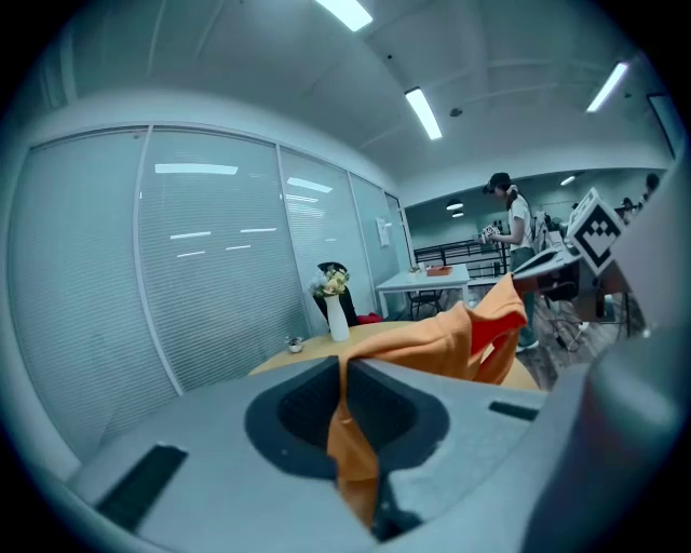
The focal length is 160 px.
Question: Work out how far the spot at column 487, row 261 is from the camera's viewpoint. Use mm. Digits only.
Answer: 3107

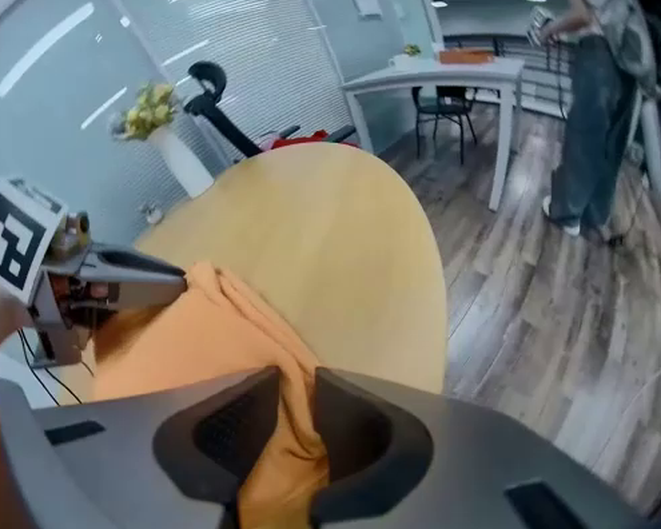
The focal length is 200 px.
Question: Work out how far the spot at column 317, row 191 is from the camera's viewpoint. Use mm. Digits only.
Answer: 267

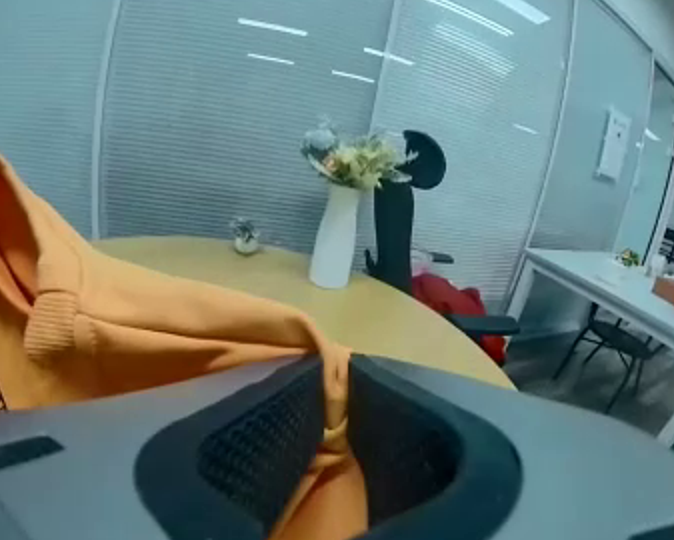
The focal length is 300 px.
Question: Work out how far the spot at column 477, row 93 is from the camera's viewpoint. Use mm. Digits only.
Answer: 1165

